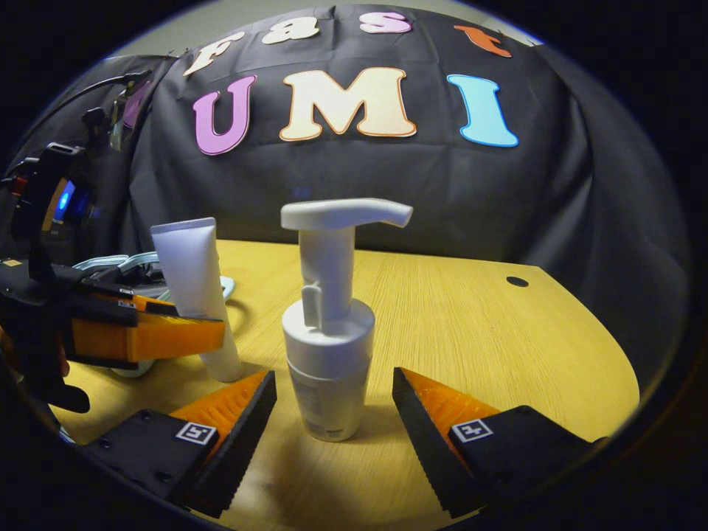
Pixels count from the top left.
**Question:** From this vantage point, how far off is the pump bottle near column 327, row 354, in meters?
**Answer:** 0.096 m.

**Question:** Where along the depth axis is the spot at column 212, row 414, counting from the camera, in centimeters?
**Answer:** 7.4 cm.

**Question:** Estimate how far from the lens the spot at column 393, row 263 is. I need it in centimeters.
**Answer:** 55.3 cm.

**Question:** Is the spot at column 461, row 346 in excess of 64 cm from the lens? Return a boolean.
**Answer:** False

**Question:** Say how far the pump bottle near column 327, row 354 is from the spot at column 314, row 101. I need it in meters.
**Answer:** 0.716 m.

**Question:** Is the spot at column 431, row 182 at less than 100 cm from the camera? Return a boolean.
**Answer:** True

